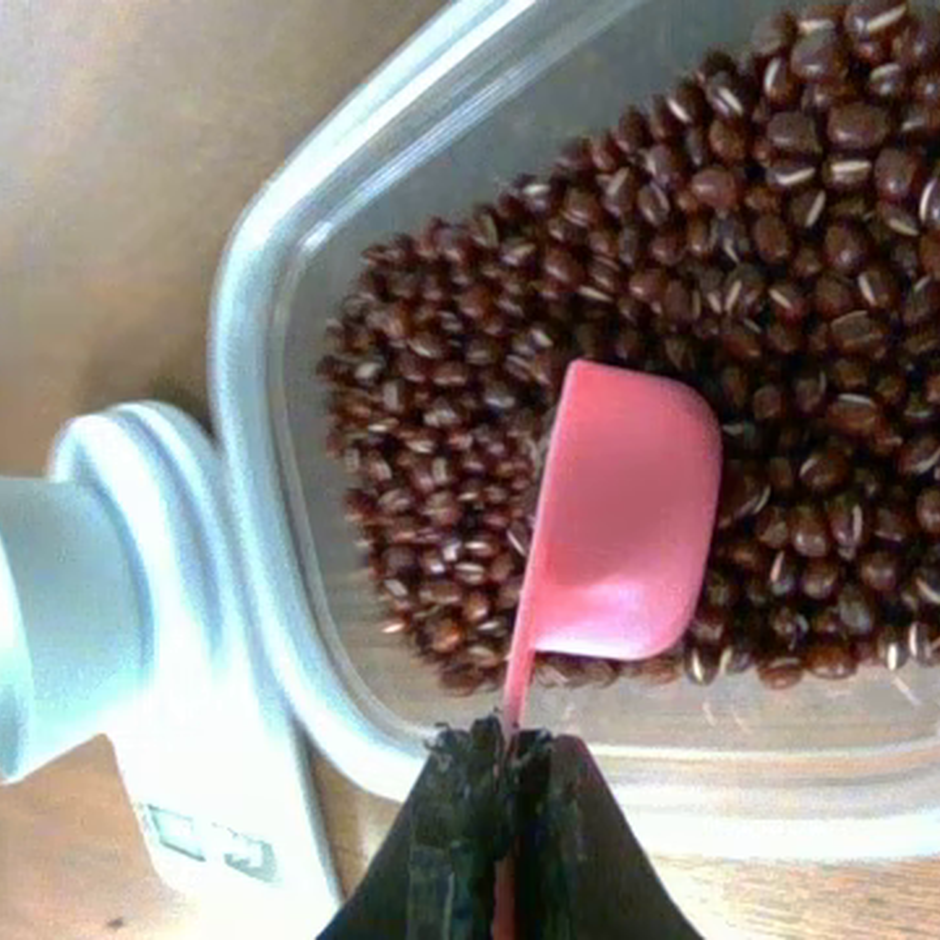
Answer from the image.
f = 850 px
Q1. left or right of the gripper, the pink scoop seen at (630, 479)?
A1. Right!

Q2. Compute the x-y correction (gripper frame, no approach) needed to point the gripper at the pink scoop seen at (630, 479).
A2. Move 1.4 cm right and 2.3 cm up.

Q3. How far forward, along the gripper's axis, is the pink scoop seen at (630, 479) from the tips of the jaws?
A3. Close to 3.1 cm.

